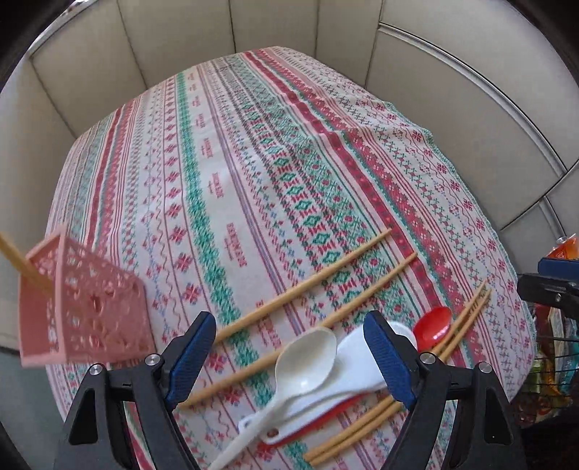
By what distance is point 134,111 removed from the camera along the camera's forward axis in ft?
0.940

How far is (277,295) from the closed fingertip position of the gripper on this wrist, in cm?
4.0

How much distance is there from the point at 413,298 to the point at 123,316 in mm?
230

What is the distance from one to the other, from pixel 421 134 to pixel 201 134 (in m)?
0.298

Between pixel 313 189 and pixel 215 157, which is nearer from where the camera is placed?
pixel 313 189

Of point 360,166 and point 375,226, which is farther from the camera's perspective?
point 360,166

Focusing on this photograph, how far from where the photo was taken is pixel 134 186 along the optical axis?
0.216m

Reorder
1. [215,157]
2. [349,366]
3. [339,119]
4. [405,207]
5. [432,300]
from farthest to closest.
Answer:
[339,119]
[215,157]
[405,207]
[432,300]
[349,366]

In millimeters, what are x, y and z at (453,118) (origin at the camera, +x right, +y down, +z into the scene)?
(489, -405, 439)

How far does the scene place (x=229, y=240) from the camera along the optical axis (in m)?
0.184

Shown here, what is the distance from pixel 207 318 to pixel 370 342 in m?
0.082

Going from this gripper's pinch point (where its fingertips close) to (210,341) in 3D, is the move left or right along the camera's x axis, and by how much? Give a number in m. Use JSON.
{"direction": "left", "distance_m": 0.040}

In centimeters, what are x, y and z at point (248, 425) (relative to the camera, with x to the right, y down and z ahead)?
(-3.1, 12.6, 12.6)

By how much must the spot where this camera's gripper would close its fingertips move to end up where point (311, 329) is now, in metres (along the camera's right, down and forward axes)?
(0.016, 0.022, 0.029)

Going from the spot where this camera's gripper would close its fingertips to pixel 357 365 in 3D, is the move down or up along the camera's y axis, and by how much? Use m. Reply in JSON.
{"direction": "down", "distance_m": 0.047}

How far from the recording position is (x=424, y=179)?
21.4 cm

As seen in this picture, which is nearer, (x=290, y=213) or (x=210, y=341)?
(x=210, y=341)

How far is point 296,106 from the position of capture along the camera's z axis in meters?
0.260

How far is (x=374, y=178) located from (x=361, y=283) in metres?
0.112

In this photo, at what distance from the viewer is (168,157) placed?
0.758 ft

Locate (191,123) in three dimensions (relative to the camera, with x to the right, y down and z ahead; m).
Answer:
(-0.142, -0.187, 0.256)

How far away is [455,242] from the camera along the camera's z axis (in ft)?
0.615

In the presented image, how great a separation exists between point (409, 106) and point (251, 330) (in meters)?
0.833

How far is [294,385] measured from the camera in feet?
0.464

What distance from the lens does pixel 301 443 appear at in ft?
0.412

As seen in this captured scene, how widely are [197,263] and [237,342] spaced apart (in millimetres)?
73

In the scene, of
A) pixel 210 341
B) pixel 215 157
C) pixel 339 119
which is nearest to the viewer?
pixel 210 341
